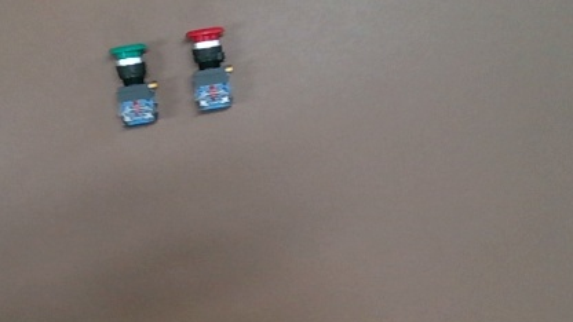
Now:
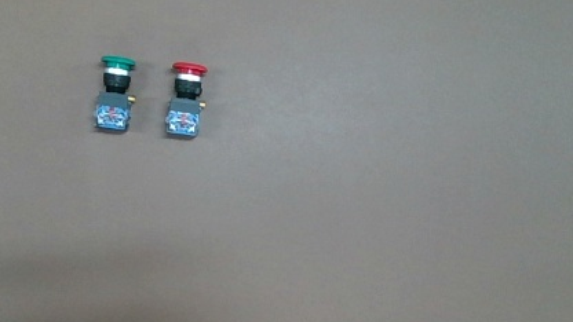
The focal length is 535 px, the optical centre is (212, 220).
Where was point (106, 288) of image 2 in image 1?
[183, 283]
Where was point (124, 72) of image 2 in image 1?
[137, 59]
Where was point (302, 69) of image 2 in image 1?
out of view
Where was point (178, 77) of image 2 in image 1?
[195, 47]
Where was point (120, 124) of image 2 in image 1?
[149, 116]
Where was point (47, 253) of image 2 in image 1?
[115, 264]
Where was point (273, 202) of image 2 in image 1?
[333, 152]
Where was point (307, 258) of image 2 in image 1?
[385, 200]
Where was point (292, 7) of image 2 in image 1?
out of view
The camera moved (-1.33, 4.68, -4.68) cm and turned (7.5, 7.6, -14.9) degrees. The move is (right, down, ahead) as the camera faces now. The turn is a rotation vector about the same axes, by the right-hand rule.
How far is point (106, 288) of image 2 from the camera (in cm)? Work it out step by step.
Same point in image 1: (183, 283)
Lens distortion: small
Corrected for the turn = (183, 283) rotated by (-7.5, -7.6, 14.9) degrees = (85, 337)
Parallax in y = 337 - 288 = 49 px
Pixels from centre = 337 - 220 = 117 px
Depth = (focal length × move down - pixels from centre × move ahead) / parallax = (535 × 4.68 - 117 × (-4.68)) / 49 = (2503.8 - (-547.56)) / 49 = 3051.36 / 49 = 62.3 cm
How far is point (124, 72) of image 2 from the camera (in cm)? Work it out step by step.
Same point in image 1: (137, 59)
Lens distortion: small
Corrected for the turn = (137, 59) rotated by (-7.5, -7.6, 14.9) degrees = (102, 107)
Parallax in y = 107 - 72 = 35 px
Pixels from centre = 107 - 220 = -113 px
Depth = (focal length × move down - pixels from centre × move ahead) / parallax = (535 × 4.68 - (-113) × (-4.68)) / 35 = (2503.8 - 528.84) / 35 = 1974.96 / 35 = 56.4 cm
